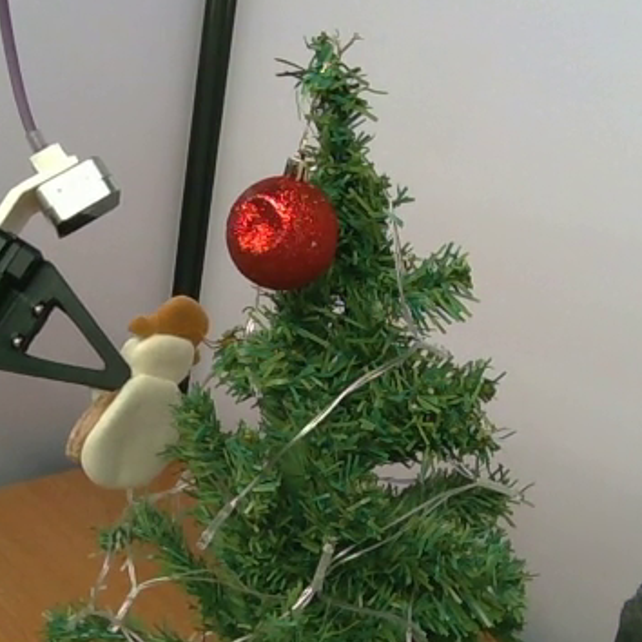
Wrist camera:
Question: Scanning the photo from top to bottom, which of the snowman ornament or the red bauble would you reach last?
A. the red bauble B. the snowman ornament
Answer: B

Question: Numbering the items starting from the image's right edge, which gets number 1, the snowman ornament or the red bauble?
A. the snowman ornament B. the red bauble
Answer: B

Question: Horizontally in the camera view, the space between the red bauble and the snowman ornament lies on which side of the snowman ornament, left or right?
A. left B. right
Answer: B

